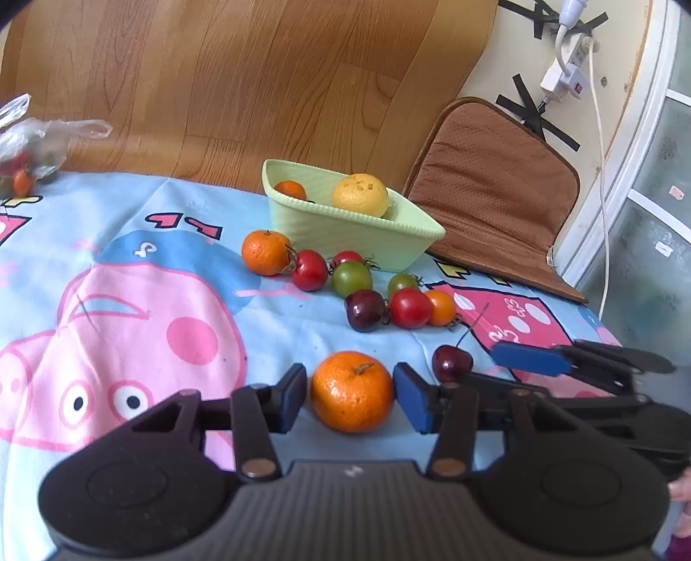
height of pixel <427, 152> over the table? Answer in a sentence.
It's 4.1 inches up.
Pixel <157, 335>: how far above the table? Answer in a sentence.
It's 0.0 inches up.
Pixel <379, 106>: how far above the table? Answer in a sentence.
It's 5.7 inches up.
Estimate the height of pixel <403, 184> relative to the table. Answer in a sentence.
It's 1.7 inches up.
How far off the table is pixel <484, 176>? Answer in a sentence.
Its height is 4.2 inches.
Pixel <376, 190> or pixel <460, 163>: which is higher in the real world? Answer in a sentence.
It's pixel <460, 163>.
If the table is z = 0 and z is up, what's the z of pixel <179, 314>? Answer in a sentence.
It's 0.0 inches up.
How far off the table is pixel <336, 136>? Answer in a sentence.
Its height is 3.3 inches.
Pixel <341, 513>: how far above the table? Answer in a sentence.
Its height is 3.0 inches.
